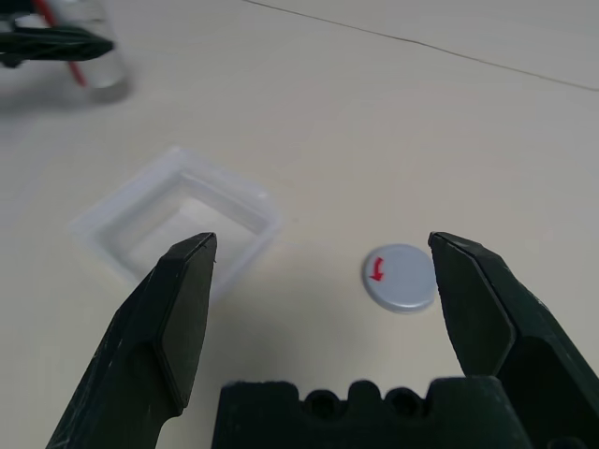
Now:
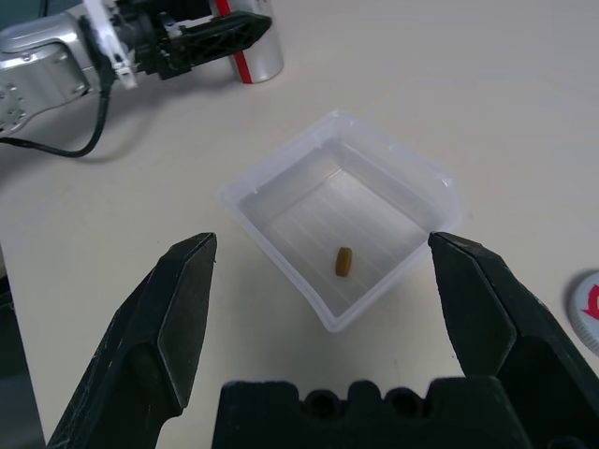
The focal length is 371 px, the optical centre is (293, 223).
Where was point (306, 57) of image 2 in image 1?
[154, 99]
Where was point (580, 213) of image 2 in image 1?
[370, 208]
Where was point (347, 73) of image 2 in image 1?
[192, 112]
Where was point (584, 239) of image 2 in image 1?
[373, 226]
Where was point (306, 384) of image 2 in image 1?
hidden
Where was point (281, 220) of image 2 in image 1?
[136, 246]
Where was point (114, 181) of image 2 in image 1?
out of view
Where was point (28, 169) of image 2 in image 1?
out of view
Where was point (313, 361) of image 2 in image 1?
hidden
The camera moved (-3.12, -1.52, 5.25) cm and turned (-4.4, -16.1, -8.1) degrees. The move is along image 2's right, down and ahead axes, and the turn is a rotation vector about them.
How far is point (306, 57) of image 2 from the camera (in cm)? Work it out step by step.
In image 1: (154, 99)
Lens distortion: small
Without the rotation = (154, 99) rotated by (4.4, 16.1, 8.1) degrees = (281, 64)
Shift in x = 281 - 306 = -25 px
Pixels from centre = 281 - 293 = -12 px
Depth = (focal length * move right - pixels from centre * move ahead) / shift = (371 * (-3.12) - (-12) * 5.25) / (-25) = (-1157.52 - (-63)) / (-25) = -1094.52 / (-25) = 43.8 cm
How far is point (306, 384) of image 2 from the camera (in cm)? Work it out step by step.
In image 1: hidden, so can't triangulate
Depth by eye: about 21.1 cm
